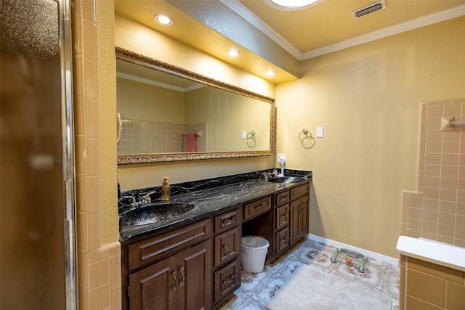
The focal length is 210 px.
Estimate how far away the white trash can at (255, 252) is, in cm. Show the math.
Edge pixels: (255, 235), (255, 273)
Actual span ≈ 36.1 cm
Span in pixels = 273 − 235 = 38 px
Depth = focal length × actual span / span in pixels = 210 × 36.1 / 38 = 199.5 cm
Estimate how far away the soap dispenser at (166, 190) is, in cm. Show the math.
Edge pixels: (165, 176), (165, 201)
Actual span ≈ 19.4 cm
Span in pixels = 201 − 176 = 25 px
Depth = focal length × actual span / span in pixels = 210 × 19.4 / 25 = 163.0 cm
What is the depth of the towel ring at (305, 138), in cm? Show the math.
Edge pixels: (303, 128), (308, 144)
Actual span ≈ 21.9 cm
Span in pixels = √((308 − 303)² + (144 − 128)²) = 17 px
Depth = focal length × actual span / span in pixels = 210 × 21.9 / 17 = 270.5 cm
